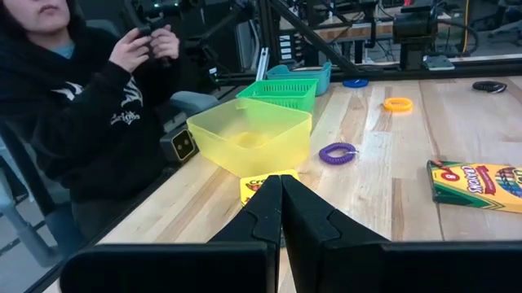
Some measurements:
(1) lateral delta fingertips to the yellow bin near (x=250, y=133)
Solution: From here, 1.1in to the left.
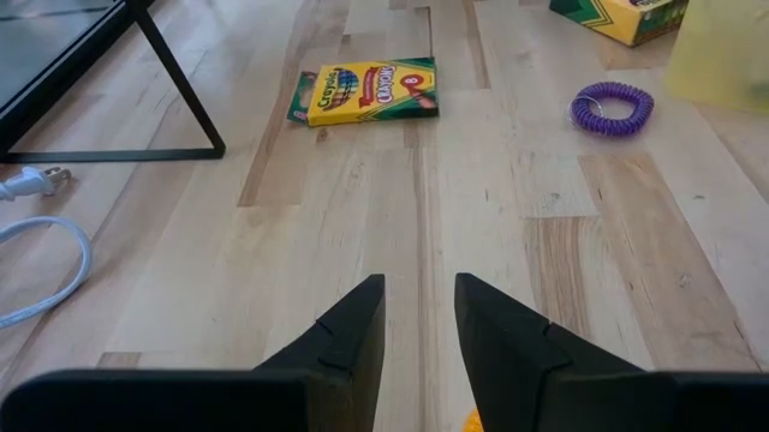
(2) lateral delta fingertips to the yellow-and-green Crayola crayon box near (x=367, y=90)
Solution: From here, 1.1in to the left.
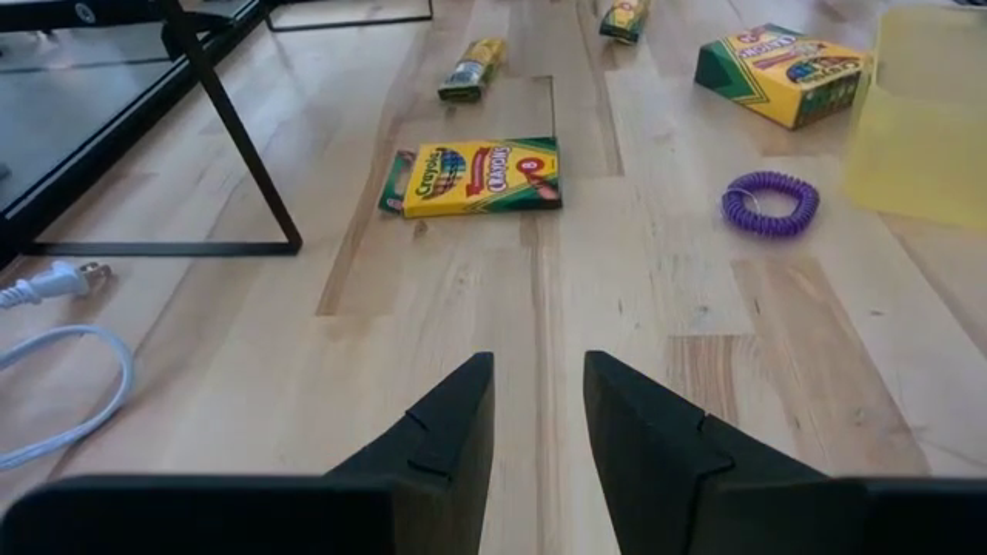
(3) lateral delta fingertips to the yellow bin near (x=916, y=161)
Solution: From here, 7.8in to the right.
